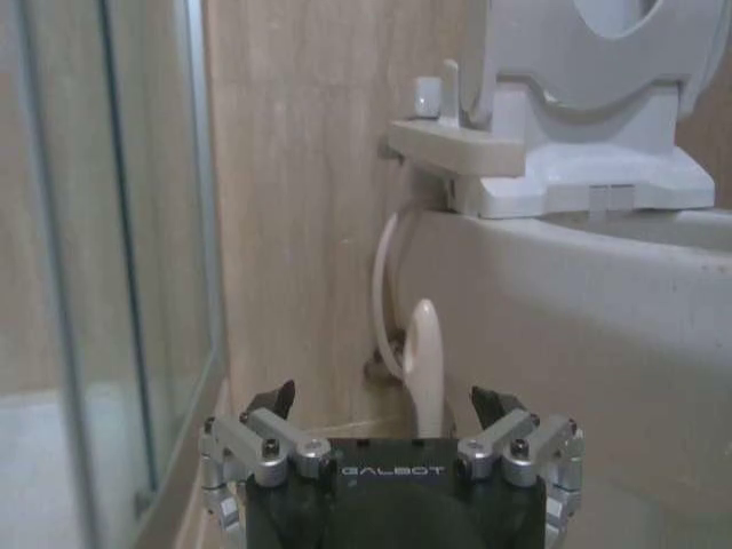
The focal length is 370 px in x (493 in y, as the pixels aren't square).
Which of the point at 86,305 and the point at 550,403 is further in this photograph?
the point at 550,403

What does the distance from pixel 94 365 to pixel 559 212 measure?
54.4 centimetres

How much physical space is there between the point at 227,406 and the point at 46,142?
1.590 ft

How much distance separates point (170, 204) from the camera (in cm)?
59.3

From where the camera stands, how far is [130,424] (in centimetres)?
39.1

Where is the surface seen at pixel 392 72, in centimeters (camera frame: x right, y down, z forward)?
(5.4, -30.9, 72.8)

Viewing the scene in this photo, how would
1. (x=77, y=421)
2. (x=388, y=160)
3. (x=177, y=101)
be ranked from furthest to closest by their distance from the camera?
1. (x=388, y=160)
2. (x=177, y=101)
3. (x=77, y=421)

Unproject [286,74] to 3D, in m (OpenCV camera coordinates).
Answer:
(-0.145, -0.284, 0.679)

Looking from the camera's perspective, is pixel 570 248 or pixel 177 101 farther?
pixel 177 101

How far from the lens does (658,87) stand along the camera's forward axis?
1.783ft

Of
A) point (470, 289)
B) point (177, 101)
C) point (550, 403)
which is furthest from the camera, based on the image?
point (177, 101)

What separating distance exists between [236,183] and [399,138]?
1.027 feet

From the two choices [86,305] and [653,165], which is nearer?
[86,305]

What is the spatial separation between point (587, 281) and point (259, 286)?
0.54 metres

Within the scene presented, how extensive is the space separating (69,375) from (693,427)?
19.33 inches

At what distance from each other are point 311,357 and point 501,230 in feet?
1.47

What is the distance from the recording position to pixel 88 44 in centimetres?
33.0

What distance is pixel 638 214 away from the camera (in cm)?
50.1

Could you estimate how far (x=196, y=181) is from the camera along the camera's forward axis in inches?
25.53

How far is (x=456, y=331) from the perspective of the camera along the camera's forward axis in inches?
19.43

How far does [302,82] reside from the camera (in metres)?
0.69

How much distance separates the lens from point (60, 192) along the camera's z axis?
11.44 inches

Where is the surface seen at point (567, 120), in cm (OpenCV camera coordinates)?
(29.9, -17.7, 53.9)
